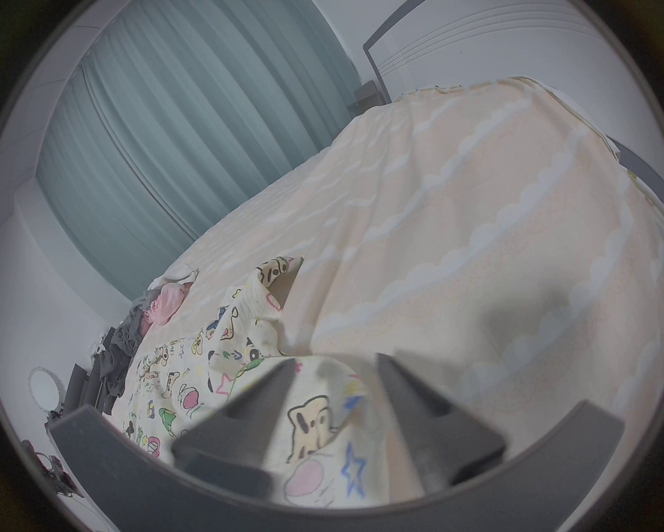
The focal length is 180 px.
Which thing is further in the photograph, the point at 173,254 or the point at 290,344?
the point at 173,254

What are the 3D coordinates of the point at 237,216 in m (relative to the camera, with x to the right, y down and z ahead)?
(-0.439, -0.231, 0.760)

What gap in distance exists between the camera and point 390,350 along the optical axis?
105 millimetres

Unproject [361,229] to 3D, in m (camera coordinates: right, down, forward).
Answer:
(0.032, -0.040, 0.191)

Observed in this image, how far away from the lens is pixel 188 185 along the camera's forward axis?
1051 millimetres

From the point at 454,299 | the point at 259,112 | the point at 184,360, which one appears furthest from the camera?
the point at 259,112

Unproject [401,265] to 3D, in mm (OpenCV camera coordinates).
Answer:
(55, -1, 135)

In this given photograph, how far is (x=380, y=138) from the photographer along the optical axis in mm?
274

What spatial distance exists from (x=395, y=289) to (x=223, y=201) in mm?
1471

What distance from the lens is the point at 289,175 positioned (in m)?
0.802

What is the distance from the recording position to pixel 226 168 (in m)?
1.058

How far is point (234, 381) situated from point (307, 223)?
0.242 m

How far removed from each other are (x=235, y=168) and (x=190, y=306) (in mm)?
1127

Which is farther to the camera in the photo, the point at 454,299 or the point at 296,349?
the point at 296,349

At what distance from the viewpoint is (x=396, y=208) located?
6.66 inches

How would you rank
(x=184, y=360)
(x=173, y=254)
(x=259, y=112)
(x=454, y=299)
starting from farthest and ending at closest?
1. (x=173, y=254)
2. (x=259, y=112)
3. (x=184, y=360)
4. (x=454, y=299)

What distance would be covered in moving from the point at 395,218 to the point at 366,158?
0.180 m

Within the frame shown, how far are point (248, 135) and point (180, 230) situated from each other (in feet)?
3.196

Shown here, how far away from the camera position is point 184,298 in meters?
0.408

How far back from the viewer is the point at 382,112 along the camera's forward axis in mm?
329

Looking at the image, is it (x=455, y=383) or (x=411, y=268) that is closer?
(x=455, y=383)

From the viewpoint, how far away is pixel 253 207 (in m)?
0.697

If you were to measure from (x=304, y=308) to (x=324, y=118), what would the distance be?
1.403 m
